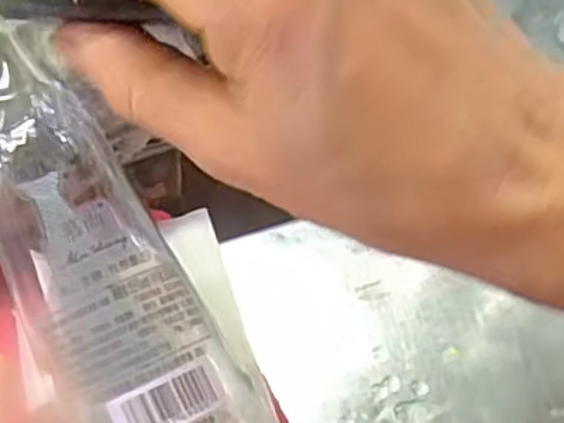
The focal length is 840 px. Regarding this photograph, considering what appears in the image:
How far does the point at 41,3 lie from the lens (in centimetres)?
19.5

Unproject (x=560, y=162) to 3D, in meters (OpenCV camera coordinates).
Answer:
(0.055, -0.009, 0.185)

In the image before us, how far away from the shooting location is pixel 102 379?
0.23 metres

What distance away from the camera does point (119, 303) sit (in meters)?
0.24

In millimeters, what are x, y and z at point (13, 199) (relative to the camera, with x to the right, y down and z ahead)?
(-93, -4, 279)

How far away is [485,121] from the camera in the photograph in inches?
7.00

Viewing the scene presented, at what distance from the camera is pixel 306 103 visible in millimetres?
169

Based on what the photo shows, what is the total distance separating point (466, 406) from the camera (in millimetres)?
378

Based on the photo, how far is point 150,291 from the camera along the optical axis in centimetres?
24.4

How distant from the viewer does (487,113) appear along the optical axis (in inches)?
7.02

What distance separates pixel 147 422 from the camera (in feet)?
0.77

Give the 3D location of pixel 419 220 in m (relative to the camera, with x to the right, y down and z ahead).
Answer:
(0.028, 0.002, 0.186)
